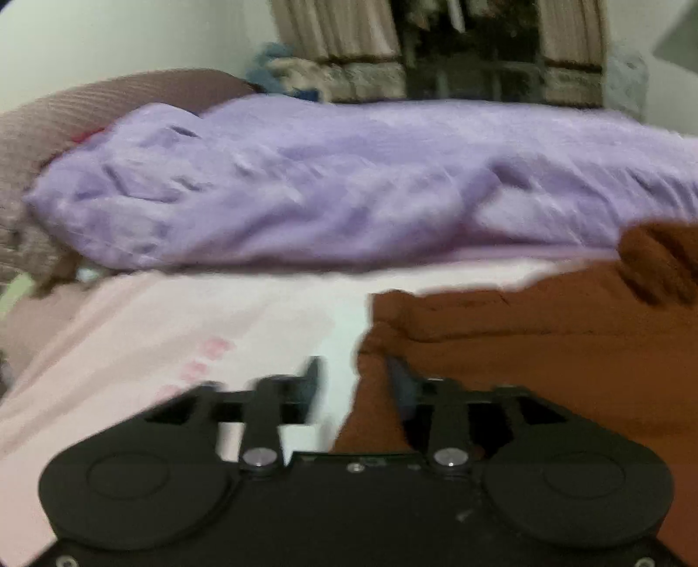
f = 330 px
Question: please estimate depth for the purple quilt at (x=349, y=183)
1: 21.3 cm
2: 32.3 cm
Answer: 2

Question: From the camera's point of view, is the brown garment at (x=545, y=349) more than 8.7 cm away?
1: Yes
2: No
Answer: 1

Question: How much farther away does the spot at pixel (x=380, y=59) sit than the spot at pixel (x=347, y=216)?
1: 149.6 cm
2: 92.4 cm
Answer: 1

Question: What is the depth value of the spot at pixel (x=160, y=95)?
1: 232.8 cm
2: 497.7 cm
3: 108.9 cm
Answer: 3

